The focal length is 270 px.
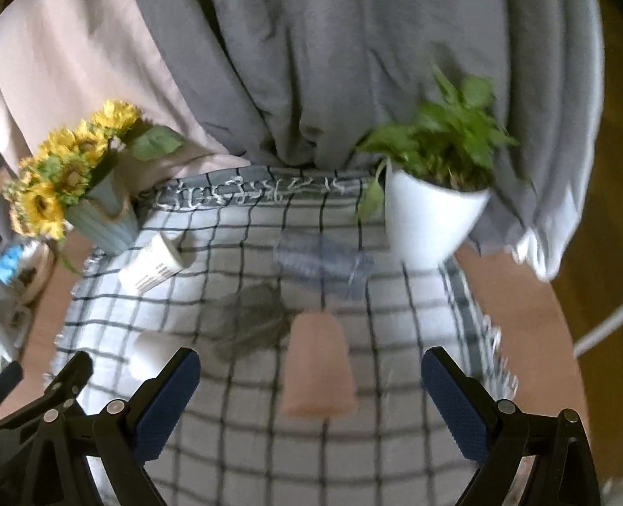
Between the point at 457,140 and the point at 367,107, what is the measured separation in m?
0.171

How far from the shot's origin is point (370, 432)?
24.1 centimetres

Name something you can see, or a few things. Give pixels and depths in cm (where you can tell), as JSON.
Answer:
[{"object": "clear cup", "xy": [322, 262]}, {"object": "tan cup", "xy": [319, 367], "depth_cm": 23.5}]

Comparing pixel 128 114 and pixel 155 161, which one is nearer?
pixel 128 114

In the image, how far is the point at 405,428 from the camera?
0.786 feet

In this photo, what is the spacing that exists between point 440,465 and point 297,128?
1.720ft

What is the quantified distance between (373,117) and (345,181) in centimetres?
13.2

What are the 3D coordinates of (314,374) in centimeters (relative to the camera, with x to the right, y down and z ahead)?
(0.3, 11.0, 23.0)

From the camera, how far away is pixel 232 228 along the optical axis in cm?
45.3

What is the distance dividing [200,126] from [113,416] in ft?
1.781

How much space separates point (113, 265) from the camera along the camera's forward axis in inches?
16.48

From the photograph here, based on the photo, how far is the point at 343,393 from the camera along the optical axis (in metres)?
0.218

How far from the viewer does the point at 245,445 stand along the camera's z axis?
9.30 inches

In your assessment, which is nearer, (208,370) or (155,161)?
(208,370)

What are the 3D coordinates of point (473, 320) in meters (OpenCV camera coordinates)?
(0.221, 0.088, 0.311)

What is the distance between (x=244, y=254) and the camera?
0.412m

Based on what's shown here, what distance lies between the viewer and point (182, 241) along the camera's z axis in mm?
441

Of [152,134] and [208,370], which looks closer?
[208,370]
